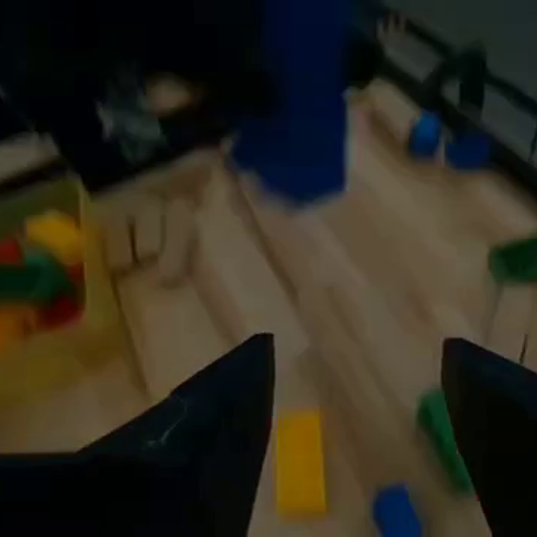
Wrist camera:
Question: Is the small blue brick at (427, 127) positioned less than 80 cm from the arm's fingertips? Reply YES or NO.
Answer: YES

